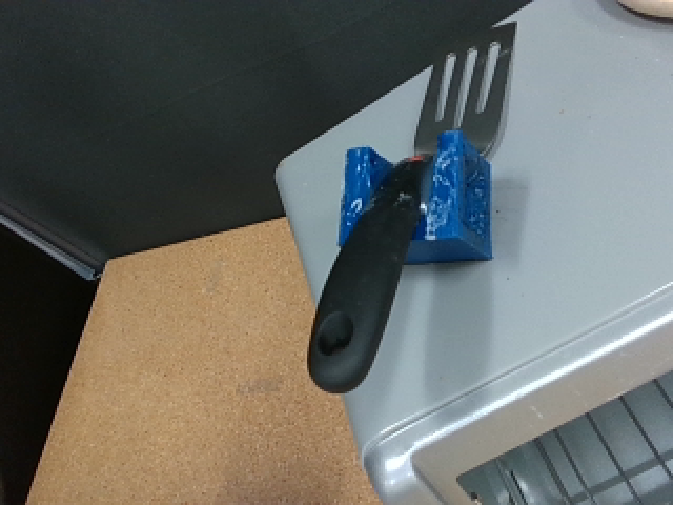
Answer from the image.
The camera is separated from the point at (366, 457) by 9.7 inches.
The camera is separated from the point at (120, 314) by 29.7 inches.
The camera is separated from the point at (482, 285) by 10.1 inches.
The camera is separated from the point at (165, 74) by 22.1 inches.
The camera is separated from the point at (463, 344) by 9.7 inches.
